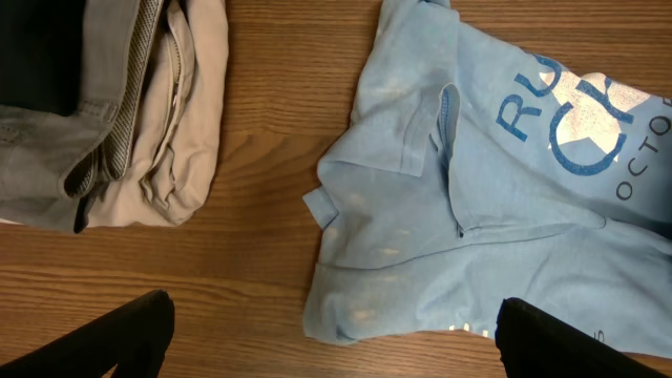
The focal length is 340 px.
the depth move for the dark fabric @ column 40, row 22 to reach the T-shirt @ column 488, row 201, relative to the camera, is farther
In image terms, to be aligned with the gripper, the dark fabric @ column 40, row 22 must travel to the right.
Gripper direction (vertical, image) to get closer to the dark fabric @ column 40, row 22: up.
